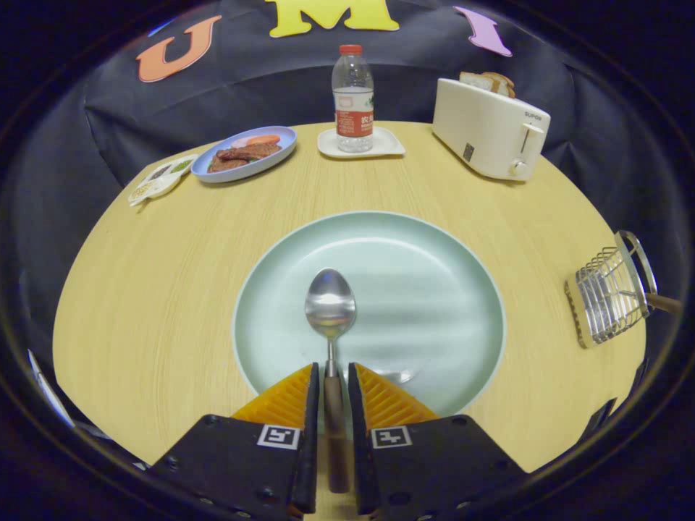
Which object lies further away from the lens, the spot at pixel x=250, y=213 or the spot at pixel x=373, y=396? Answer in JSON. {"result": "spot at pixel x=250, y=213"}
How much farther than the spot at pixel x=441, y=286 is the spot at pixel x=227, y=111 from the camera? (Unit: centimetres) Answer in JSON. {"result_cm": 27.8}
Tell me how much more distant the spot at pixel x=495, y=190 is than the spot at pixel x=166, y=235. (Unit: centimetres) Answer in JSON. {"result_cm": 4.1}
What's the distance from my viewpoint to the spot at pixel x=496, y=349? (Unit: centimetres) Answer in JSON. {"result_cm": 13.3}
